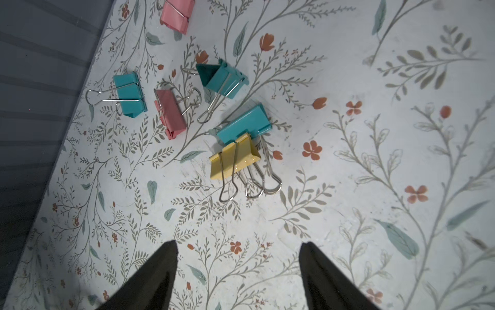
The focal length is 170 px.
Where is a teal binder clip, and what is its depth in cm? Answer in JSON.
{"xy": [128, 87], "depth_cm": 22.6}
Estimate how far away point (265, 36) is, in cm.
16.8
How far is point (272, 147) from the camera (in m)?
0.172
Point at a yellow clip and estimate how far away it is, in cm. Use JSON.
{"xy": [248, 154], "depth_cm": 15.6}
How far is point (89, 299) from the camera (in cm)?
31.7
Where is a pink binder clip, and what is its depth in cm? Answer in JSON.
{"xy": [172, 13], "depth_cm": 18.9}
